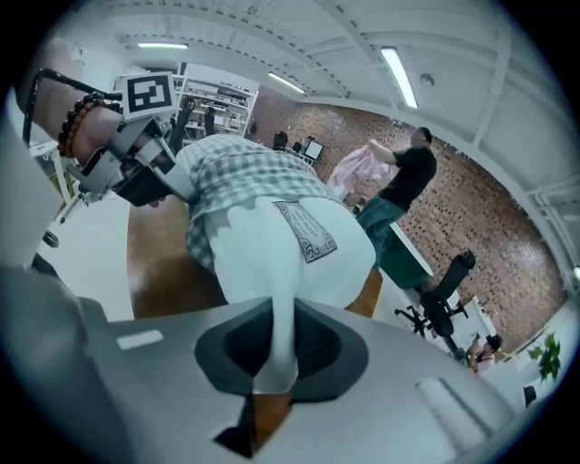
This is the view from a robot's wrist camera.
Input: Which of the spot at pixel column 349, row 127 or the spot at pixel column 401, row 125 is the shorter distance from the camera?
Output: The spot at pixel column 401, row 125.
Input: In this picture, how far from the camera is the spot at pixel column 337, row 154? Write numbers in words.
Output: Eleven feet.
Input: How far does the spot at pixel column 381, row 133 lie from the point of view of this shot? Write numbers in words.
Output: Eight feet.
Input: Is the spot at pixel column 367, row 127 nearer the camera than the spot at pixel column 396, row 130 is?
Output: No.
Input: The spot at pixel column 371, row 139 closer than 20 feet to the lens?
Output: Yes.
